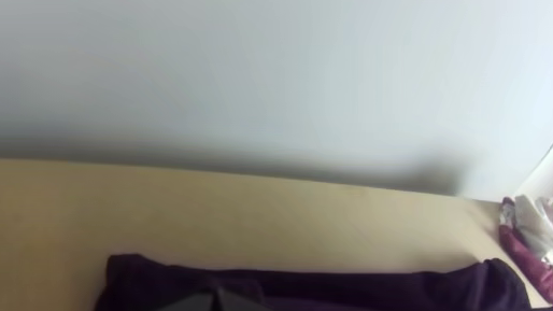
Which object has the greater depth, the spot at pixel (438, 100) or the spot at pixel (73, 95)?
spot at pixel (438, 100)
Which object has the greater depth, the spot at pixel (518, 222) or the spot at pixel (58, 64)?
spot at pixel (518, 222)
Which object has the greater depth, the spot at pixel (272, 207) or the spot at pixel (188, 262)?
spot at pixel (272, 207)
